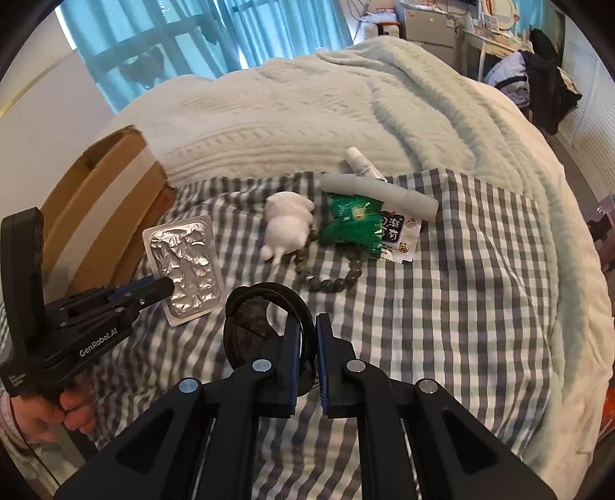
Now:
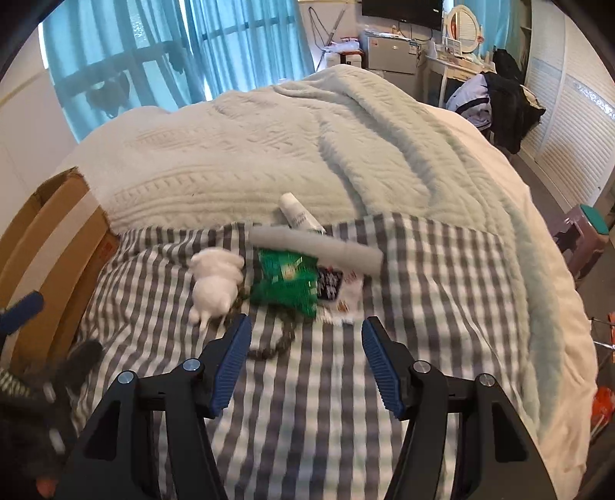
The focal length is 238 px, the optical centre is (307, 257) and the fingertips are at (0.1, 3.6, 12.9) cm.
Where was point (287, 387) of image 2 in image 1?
[354, 317]
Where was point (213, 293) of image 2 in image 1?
[288, 231]
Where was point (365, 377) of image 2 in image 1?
[423, 311]
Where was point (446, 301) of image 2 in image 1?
[490, 249]
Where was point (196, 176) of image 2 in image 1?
[260, 132]
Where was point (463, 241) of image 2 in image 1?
[505, 201]
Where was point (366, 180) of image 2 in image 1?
[421, 141]
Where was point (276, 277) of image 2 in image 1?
[347, 218]
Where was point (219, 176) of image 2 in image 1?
[283, 131]
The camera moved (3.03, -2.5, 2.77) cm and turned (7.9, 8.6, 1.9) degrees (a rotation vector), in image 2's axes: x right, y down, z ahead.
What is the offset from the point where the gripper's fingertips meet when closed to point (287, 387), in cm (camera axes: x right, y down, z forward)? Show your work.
Match in image 1: (354, 317)
Lens distortion: too large to triangulate
Depth by eye ~ 17.2 cm
Right of the camera ~ -1.6 cm
Down from the camera ~ 10.5 cm
Offset = (right, down, depth) - fingertips = (-1.6, 10.5, 17.2) - (0.1, 3.6, 12.9) = (-1.7, 6.9, 4.3) cm
Between the fingers? no
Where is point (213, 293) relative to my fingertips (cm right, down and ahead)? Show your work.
Match in image 1: (288, 231)
Lens distortion: too large to triangulate
Depth by eye ~ 19.6 cm
Right of the camera ~ -8.2 cm
Down from the camera ~ 3.2 cm
Offset = (right, down, depth) - fingertips = (-8.2, 3.2, 19.6) - (0.1, 3.6, 12.9) = (-8.3, -0.4, 6.7) cm
Between the fingers? no
